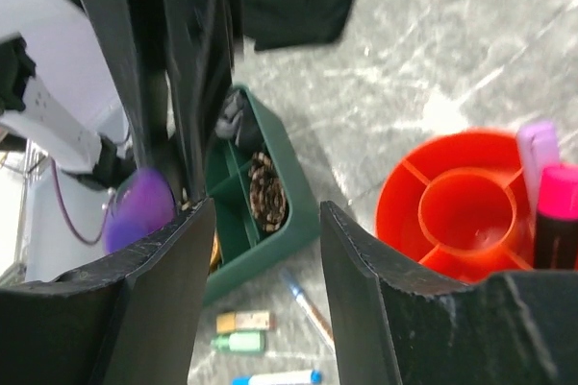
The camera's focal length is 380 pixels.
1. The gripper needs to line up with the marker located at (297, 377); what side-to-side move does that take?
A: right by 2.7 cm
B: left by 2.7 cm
A
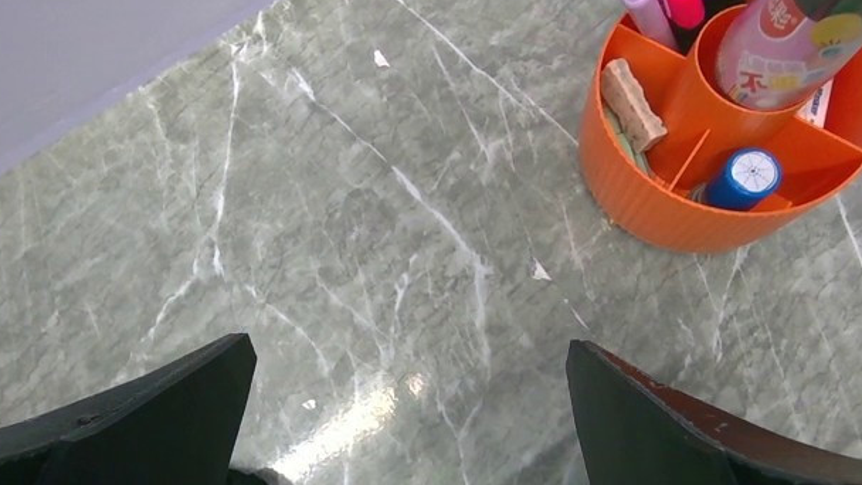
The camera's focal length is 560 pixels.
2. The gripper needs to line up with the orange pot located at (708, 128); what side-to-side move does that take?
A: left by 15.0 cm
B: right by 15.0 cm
B
